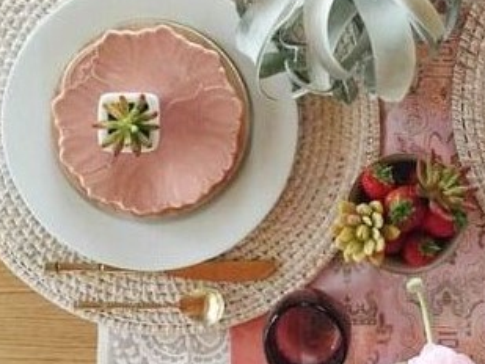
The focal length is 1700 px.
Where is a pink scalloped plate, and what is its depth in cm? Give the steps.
Position in the image: (182, 120)
Edges: (57, 152), (245, 91)
Span in pixels = √((245 − 57)² + (152 − 91)²) = 198 px
Physical span ≈ 17.8 cm
Distance = focal length × physical span / span in pixels = 1700 × 17.8 / 198 = 152.8 cm
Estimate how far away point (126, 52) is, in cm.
152.8
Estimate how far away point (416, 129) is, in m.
1.576
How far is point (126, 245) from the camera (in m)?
1.556
